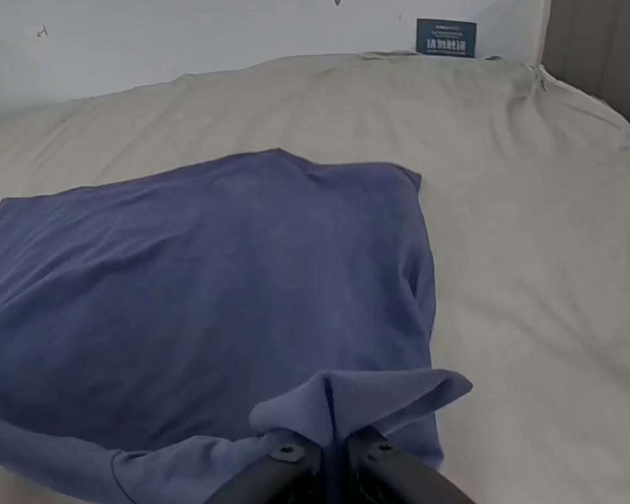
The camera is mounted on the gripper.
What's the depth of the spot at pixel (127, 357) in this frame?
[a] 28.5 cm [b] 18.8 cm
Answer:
[a] 28.5 cm
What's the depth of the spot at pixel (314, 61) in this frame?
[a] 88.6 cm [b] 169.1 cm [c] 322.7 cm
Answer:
[a] 88.6 cm
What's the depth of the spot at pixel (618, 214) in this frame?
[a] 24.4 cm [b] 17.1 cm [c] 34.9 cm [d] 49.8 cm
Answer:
[c] 34.9 cm
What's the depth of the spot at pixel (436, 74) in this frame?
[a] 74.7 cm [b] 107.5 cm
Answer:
[a] 74.7 cm
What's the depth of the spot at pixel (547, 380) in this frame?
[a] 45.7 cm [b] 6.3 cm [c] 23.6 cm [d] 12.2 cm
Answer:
[c] 23.6 cm
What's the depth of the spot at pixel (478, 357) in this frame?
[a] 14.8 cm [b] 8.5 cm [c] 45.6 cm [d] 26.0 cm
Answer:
[d] 26.0 cm
